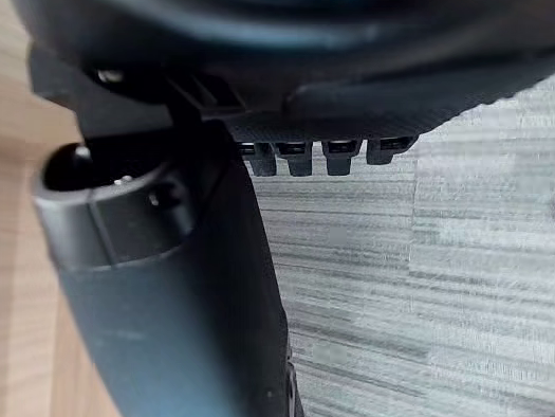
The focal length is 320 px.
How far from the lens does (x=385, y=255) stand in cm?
55.9

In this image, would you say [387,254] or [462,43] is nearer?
[462,43]

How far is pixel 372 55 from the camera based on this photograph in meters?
0.044

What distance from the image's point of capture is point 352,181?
0.598 m

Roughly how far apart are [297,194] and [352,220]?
130 millimetres

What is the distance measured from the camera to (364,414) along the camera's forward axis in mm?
563

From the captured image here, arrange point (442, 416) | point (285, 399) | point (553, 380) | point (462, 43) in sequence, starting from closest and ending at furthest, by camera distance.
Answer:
point (462, 43)
point (285, 399)
point (553, 380)
point (442, 416)

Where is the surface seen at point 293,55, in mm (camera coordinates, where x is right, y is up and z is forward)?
(2, 21, 45)

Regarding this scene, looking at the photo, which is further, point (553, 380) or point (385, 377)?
point (385, 377)

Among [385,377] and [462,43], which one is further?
[385,377]

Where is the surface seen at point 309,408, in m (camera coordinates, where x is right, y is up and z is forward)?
(0.063, -0.394, 0.619)

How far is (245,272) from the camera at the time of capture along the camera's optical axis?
6.3cm

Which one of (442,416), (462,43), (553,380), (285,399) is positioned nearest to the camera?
(462,43)

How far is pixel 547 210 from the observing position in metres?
0.443

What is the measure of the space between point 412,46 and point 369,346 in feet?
1.996

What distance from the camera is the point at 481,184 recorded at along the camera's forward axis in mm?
488

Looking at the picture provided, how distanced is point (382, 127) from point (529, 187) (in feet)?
1.732

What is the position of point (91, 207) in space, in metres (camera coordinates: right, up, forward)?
(-0.025, 0.000, 0.045)

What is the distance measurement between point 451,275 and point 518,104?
0.945 ft

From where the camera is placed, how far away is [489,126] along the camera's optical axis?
0.487 m

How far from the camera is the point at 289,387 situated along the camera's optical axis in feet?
0.281

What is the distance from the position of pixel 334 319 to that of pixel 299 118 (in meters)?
0.594

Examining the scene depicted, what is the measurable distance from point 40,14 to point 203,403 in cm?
6.6
